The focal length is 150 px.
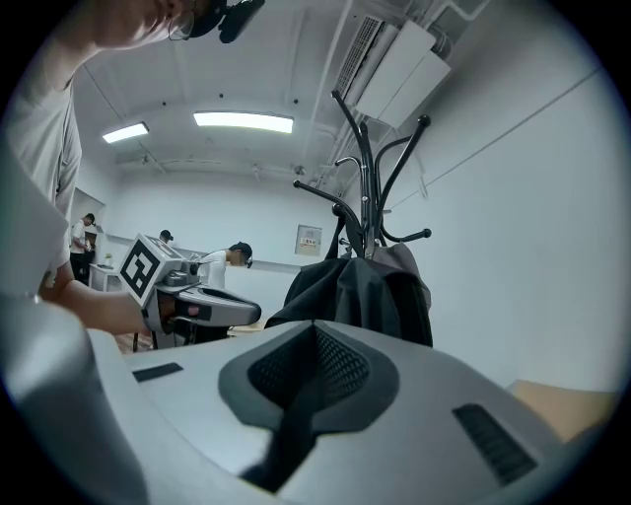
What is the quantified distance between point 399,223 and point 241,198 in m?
2.60

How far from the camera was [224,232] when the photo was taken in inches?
93.34

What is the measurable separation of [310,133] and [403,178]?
53.86 inches

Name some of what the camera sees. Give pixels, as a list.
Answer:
- backpack (365, 297)

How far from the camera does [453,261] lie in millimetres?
854

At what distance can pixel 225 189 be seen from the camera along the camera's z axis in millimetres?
2443

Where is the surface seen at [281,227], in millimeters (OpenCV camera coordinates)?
(-622, -449, 2641)

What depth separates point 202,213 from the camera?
2297 mm

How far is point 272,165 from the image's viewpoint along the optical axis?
7.857 ft

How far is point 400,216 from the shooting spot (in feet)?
4.70

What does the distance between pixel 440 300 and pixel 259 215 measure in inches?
108.61

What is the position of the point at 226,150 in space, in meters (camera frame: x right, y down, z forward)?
(-1.540, -1.751, 2.048)

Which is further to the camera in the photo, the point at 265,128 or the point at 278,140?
the point at 278,140

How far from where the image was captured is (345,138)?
5.687 ft

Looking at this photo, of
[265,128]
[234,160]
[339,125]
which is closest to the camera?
[265,128]

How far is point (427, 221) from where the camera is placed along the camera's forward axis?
110.3 cm

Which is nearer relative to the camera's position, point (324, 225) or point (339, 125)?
point (339, 125)

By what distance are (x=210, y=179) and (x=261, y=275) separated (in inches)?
84.53
